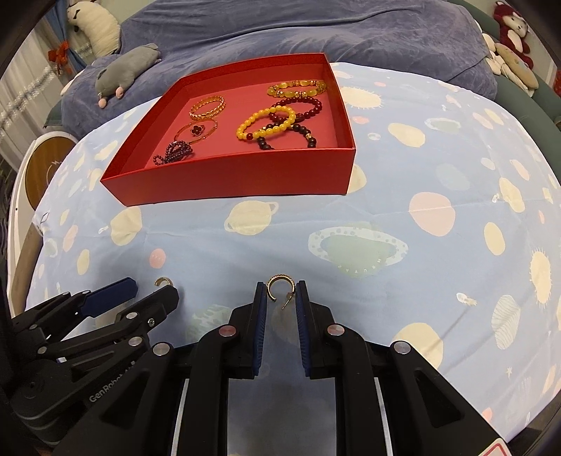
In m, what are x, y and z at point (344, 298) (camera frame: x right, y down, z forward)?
(0.042, 0.041, 0.136)

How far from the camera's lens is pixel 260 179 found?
161 millimetres

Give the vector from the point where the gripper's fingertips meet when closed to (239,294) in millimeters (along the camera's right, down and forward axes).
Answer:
(-31, 5, 18)

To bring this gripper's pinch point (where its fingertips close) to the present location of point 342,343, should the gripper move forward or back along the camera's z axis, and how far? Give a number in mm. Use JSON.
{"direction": "back", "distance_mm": 60}

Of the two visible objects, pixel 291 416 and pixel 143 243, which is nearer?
pixel 291 416

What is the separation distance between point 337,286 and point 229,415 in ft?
0.39

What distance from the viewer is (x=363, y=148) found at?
0.19 metres

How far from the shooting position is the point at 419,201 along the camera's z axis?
159 mm

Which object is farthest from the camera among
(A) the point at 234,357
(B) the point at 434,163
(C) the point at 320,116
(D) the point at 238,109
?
(D) the point at 238,109

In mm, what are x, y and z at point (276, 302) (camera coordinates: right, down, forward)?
(-4, 44, 142)

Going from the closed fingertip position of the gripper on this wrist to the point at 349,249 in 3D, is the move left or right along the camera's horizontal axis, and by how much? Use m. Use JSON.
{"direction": "right", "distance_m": 0.047}

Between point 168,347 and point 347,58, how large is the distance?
0.88 metres

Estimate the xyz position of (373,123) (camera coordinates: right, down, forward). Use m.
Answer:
(0.106, -0.130, 0.211)

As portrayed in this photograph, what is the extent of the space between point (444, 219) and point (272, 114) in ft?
0.70

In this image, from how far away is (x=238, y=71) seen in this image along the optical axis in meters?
0.27

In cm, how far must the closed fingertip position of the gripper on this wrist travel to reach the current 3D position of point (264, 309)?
2.8

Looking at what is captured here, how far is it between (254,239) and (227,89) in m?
0.29

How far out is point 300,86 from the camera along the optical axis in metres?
0.27

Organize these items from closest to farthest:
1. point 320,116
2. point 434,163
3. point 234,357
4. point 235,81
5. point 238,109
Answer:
point 234,357
point 434,163
point 320,116
point 238,109
point 235,81

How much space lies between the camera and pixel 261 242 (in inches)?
6.42

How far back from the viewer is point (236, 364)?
65 mm

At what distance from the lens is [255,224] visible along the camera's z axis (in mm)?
170

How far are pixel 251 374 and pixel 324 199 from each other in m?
0.14

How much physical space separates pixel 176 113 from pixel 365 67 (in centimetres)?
35.1

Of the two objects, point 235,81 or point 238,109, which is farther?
point 235,81

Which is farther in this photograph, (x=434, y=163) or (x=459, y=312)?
(x=434, y=163)

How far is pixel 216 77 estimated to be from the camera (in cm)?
27.5
